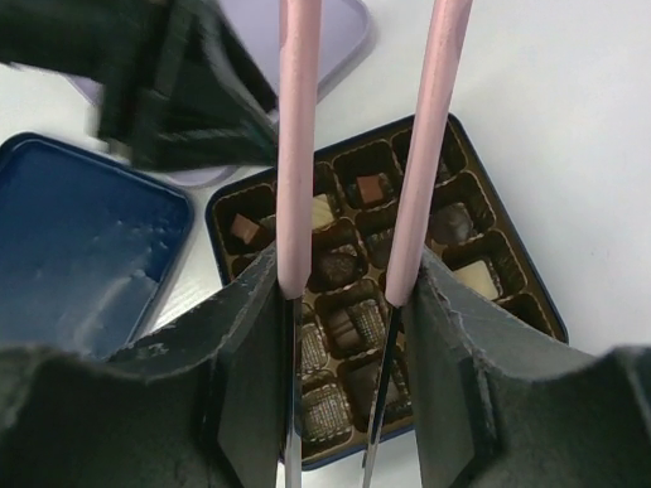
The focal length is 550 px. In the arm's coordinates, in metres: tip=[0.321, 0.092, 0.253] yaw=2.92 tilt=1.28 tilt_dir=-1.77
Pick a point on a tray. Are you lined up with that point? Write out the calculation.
Tray: pixel (342, 348)
Spot straight below the gripper: (347, 248)
Error right in the picture ≈ -0.021 m
Error up in the picture ≈ -0.004 m
Picture right, in the arm's axes = (cos(yaw), sin(yaw)) = (cos(2.92), sin(2.92)) = (-0.976, 0.220)
Picture up, in the arm's axes = (-sin(yaw), cos(yaw)) = (-0.220, -0.976)
Move = error right × picture right + error up × picture up = -0.021 × (-0.976, 0.220) + (-0.004) × (-0.220, -0.976) = (0.021, -0.001) m
Target = tip + move = (0.321, 0.092) + (0.021, -0.001) = (0.342, 0.091) m
Distance to move = √(0.021² + (-0.001)²) = 0.021 m
Lined up (within 0.02 m)? 0.021 ≥ 0.02, so no
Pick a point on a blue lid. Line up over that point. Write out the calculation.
Blue lid: pixel (46, 266)
Spot straight below the gripper: (347, 248)
Error right in the picture ≈ -0.251 m
Error up in the picture ≈ 0.060 m (as if seen from straight overhead; perspective puts the point's pixel below the landing spot)
Picture right, in the arm's axes = (cos(yaw), sin(yaw)) = (cos(2.92), sin(2.92)) = (-0.976, 0.220)
Picture up, in the arm's axes = (-sin(yaw), cos(yaw)) = (-0.220, -0.976)
Move = error right × picture right + error up × picture up = -0.251 × (-0.976, 0.220) + 0.060 × (-0.220, -0.976) = (0.232, -0.114) m
Target = tip + move = (0.321, 0.092) + (0.232, -0.114) = (0.553, -0.022) m
Distance to move = √(0.232² + (-0.114)²) = 0.258 m
Lined up before the move (within 0.02 m)? 0.258 ≥ 0.02, so no
